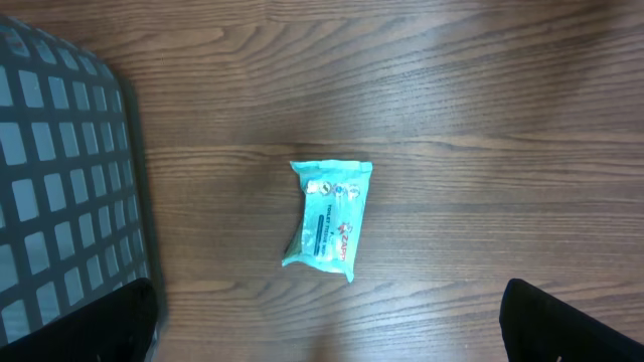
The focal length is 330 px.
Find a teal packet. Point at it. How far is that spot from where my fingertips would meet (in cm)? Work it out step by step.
Where the fingertips would meet: pixel (321, 297), depth ≈ 9.5 cm
Teal packet: pixel (334, 180), depth ≈ 34.2 cm
Forward = object depth - fingertip depth = 34.2 - 9.5 = 24.7 cm
Right of the fingertips ≈ 1.2 cm
Down from the fingertips ≈ -3.5 cm
Total distance = √(forward² + right² + down²) = √(24.7² + 1.2² + (-3.5)²) = 25.0 cm
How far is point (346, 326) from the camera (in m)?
0.387
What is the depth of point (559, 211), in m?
0.342
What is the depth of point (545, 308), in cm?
7.6
